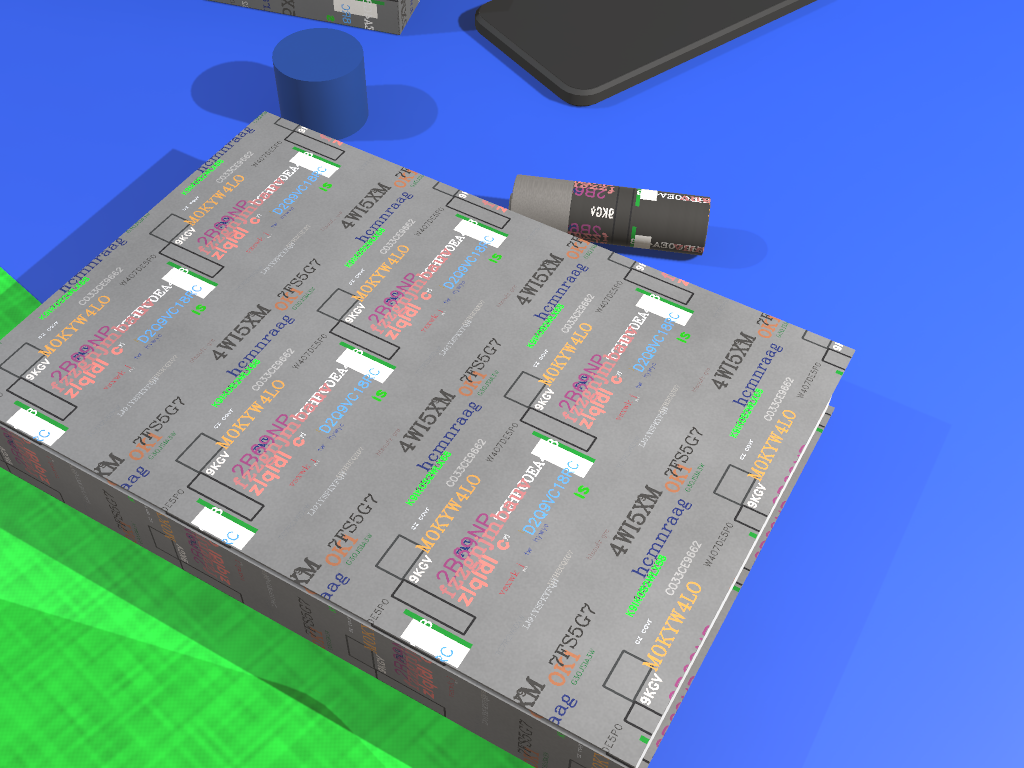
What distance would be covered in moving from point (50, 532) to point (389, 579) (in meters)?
0.112

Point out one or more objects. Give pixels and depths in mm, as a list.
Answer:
- cylinder (322, 81): 458 mm

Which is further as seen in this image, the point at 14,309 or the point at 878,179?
the point at 878,179

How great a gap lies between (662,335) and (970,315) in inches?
4.92

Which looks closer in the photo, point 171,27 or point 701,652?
point 701,652

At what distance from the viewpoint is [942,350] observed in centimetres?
41.6

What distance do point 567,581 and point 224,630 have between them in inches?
3.88

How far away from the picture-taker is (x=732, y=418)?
1.166 feet

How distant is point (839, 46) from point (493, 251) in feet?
0.729

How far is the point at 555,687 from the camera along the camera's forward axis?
30.0cm

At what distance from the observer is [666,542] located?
328 mm

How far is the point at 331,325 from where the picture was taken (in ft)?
1.232

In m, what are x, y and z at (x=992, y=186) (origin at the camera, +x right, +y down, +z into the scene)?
(0.185, -0.076, 0.471)

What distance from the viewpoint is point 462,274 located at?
391 millimetres

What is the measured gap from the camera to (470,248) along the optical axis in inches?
15.70

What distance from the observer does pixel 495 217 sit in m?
0.409

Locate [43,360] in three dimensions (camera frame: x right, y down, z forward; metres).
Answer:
(-0.140, -0.007, 0.364)
